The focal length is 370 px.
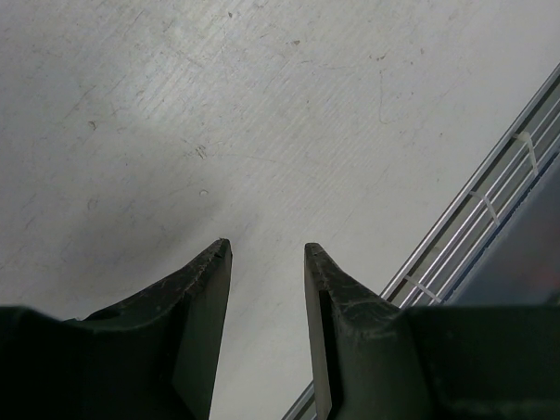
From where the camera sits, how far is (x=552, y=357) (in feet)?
0.105

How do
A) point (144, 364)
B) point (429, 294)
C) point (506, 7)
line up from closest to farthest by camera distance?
point (144, 364) < point (506, 7) < point (429, 294)

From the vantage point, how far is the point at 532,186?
38.1 centimetres

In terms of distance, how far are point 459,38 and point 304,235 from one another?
158mm

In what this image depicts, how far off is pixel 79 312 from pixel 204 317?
0.093 metres

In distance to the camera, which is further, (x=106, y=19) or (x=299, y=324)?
(x=299, y=324)

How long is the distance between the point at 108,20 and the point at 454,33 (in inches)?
7.84

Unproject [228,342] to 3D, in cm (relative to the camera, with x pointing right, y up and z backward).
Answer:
(-3.2, -8.2, -22.6)

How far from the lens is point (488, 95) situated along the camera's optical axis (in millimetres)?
269

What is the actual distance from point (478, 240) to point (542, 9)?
8.13 inches

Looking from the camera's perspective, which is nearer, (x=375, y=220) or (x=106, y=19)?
(x=106, y=19)

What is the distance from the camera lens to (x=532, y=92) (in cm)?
30.3

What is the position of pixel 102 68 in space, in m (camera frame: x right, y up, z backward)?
(-0.064, 0.051, -0.130)

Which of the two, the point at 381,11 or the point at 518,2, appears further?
the point at 518,2

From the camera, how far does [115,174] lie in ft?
0.485

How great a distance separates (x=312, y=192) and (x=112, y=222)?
0.356 feet

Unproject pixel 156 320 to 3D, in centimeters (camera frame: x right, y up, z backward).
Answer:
(-2.4, -2.2, -7.1)

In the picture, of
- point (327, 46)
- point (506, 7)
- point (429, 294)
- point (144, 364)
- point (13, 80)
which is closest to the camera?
point (144, 364)

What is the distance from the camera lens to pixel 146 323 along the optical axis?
2.69 inches

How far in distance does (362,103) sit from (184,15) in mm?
107

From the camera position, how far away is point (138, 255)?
168 mm

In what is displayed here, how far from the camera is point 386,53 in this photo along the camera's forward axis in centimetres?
19.9

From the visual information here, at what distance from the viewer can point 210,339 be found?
0.112 metres
